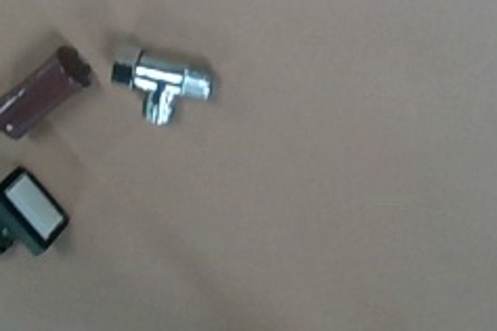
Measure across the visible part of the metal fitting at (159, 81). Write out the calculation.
Physical span ≈ 3.9 cm
Endpoints: (147, 120), (168, 58)
Span in pixels = √((168 − 147)² + (120 − 58)²) = 65 px
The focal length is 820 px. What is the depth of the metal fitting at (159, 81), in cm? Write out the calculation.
Depth = focal length × physical span / span in pixels = 820 × 3.9 / 65 = 49.2 cm
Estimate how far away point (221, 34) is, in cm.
47.8
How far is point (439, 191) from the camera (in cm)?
48.6
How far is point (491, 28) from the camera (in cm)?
45.0
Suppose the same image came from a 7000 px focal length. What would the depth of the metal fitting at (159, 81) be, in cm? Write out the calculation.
Depth = focal length × physical span / span in pixels = 7000 × 3.9 / 65 = 420.0 cm
